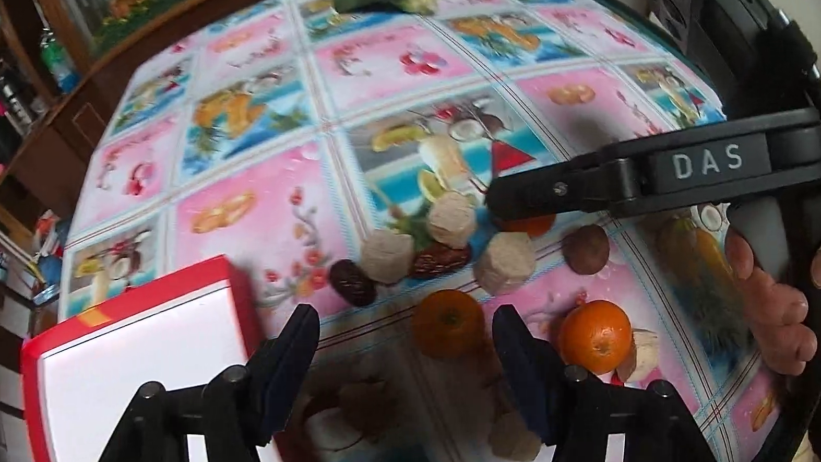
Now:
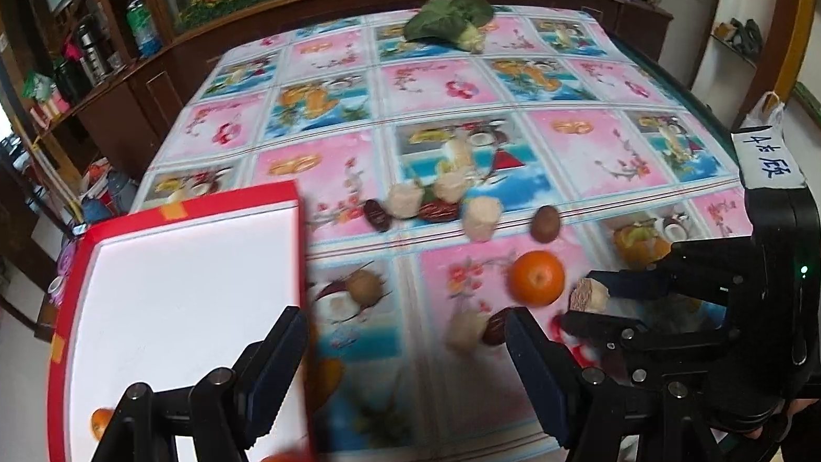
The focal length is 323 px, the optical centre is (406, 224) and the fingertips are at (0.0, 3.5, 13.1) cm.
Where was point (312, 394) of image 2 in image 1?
out of view
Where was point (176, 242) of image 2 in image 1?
[109, 349]
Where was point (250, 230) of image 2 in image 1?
[183, 325]
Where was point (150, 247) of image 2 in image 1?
[87, 357]
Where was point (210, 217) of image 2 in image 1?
[134, 317]
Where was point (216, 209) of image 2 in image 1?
[137, 307]
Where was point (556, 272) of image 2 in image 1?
[621, 327]
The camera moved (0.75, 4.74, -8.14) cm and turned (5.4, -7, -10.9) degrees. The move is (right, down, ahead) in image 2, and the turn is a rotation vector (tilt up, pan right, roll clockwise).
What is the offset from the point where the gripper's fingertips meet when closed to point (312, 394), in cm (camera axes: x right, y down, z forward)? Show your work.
In image 1: out of view, so can't triangulate
Depth ≈ 16.3 cm
Right of the camera ≈ -5.5 cm
Down from the camera ≈ 9.9 cm
Offset = (right, down, depth) - fingertips = (-5.5, 9.9, 16.3) - (0.0, 3.5, 13.1) = (-5.5, 6.4, 3.2) cm
Would closing now pinch that exact spot? no
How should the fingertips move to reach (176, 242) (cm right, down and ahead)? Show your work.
In image 1: (109, 349)
Lens distortion: too large to triangulate
Depth ≈ 23.4 cm
Right of the camera ≈ -20.5 cm
Down from the camera ≈ 1.6 cm
Offset = (right, down, depth) - fingertips = (-20.5, 1.6, 23.4) - (0.0, 3.5, 13.1) = (-20.5, -1.9, 10.3) cm
Would closing now pinch that exact spot? no
